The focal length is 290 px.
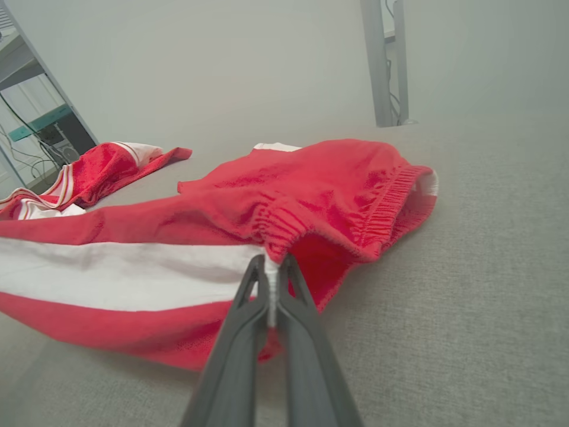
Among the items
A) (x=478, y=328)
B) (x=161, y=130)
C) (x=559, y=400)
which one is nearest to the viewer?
(x=559, y=400)

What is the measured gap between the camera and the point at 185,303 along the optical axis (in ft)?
0.417

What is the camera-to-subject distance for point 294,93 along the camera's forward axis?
701 millimetres

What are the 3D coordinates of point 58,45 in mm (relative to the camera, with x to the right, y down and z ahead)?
(-685, -512, 828)

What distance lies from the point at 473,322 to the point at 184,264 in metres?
0.147

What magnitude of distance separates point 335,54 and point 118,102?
68.8 cm

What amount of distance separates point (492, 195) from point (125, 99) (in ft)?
3.225

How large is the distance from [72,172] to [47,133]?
114.9cm

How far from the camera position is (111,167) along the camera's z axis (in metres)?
0.496

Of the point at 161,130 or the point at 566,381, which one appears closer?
the point at 566,381

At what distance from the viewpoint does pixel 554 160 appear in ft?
0.778

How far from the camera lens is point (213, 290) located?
0.126 metres

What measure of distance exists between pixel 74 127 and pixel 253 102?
3.704 feet

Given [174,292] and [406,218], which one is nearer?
[174,292]

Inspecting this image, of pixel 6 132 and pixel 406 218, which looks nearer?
pixel 406 218

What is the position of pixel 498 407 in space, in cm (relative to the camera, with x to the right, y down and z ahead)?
(8.9, 8.1, 12.3)

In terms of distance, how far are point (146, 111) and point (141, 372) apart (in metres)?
0.876

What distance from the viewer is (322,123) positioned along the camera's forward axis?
72.4 cm

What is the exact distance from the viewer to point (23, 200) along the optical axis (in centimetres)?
42.0

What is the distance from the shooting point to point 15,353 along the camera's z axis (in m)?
0.247

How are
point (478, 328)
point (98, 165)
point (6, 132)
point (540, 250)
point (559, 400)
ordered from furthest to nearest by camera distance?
1. point (6, 132)
2. point (98, 165)
3. point (540, 250)
4. point (478, 328)
5. point (559, 400)

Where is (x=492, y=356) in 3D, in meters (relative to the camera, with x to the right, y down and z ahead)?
(0.096, 0.066, 0.138)

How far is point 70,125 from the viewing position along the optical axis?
134.3cm
